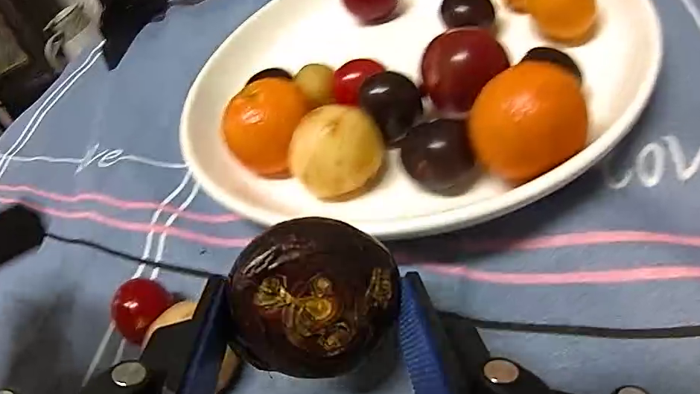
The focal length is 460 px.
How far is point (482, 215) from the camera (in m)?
0.131
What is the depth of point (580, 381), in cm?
11.0
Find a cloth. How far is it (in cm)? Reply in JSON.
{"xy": [695, 41], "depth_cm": 16.5}
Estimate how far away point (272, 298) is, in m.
0.107
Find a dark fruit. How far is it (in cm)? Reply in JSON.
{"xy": [313, 297], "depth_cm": 10.6}
